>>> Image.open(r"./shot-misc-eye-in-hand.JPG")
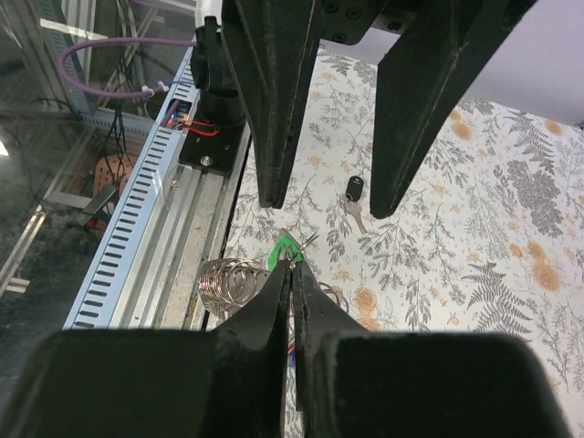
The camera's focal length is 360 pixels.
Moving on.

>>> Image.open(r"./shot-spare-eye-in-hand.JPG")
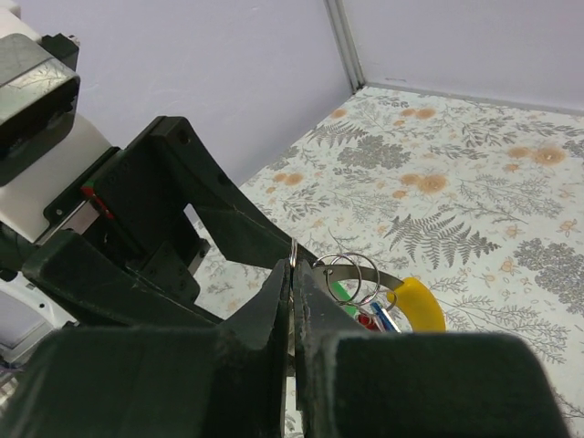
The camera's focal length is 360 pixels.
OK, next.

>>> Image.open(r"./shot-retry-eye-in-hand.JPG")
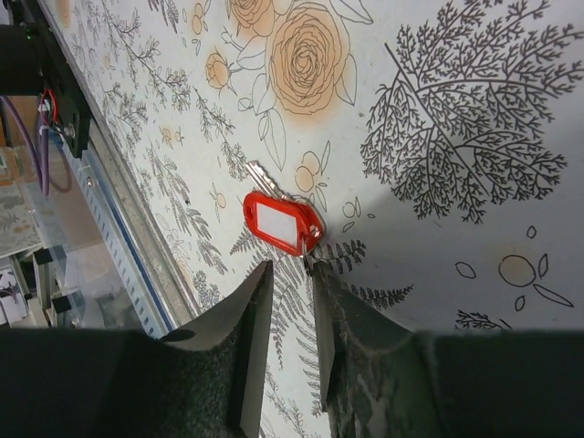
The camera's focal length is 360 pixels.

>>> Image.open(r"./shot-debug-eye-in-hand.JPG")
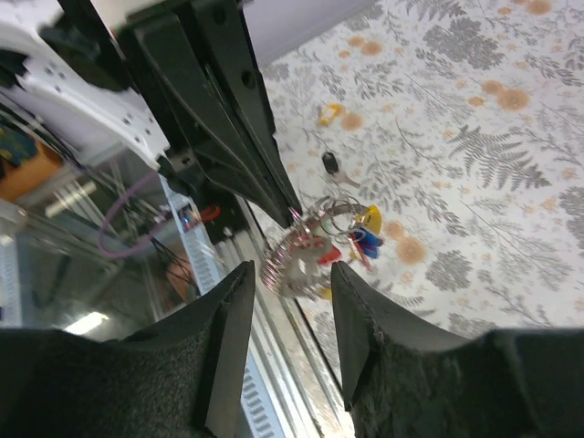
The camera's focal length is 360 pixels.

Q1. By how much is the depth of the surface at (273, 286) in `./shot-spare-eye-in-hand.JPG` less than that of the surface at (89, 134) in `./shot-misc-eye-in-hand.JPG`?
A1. 34.4 cm

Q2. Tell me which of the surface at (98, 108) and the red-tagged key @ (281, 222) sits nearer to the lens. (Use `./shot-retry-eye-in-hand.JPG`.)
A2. the red-tagged key @ (281, 222)

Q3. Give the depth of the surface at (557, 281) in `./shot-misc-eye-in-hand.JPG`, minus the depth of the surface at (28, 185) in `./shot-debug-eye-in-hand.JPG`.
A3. -23.2 cm

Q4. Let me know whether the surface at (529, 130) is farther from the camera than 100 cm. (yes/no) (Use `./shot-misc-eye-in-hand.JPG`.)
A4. no

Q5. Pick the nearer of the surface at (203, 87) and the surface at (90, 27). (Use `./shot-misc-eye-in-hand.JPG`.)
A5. the surface at (203, 87)

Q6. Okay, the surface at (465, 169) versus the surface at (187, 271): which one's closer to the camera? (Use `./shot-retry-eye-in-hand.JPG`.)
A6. the surface at (465, 169)

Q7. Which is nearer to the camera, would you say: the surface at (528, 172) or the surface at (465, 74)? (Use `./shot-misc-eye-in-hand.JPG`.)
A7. the surface at (465, 74)

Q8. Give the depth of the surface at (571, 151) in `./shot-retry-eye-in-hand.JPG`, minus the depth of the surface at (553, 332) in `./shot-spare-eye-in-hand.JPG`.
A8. -29.3 cm

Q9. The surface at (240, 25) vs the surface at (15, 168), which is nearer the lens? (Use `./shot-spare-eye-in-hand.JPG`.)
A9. the surface at (15, 168)

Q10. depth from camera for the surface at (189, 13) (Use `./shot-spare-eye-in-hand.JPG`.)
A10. about 68.0 cm

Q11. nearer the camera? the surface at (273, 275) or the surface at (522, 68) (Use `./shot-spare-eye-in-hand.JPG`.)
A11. the surface at (273, 275)

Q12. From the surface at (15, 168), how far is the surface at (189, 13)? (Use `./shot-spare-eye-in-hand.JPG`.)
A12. about 66.8 cm

